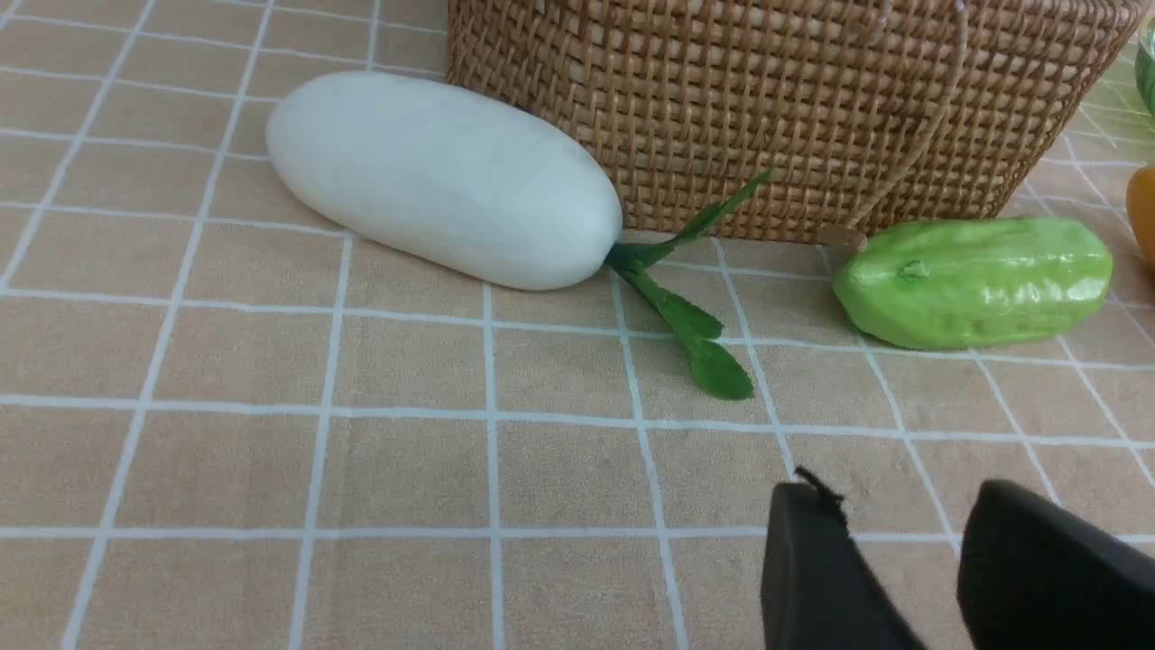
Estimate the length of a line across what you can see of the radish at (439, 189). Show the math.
Actual size ≈ 6.3 cm
Edges: (416, 255), (474, 93)
Size in pixels = √((474 − 416)² + (255 − 93)²) = 172 px
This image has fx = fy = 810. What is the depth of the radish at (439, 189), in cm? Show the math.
Depth = focal length × actual size ÷ size in pixels = 810 × 6.3 ÷ 172 = 29.7 cm
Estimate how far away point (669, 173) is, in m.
0.32
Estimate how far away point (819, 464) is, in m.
0.28
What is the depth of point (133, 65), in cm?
35.1
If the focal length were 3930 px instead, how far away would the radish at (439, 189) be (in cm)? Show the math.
Depth = focal length × actual size ÷ size in pixels = 3930 × 6.3 ÷ 172 = 143.9 cm
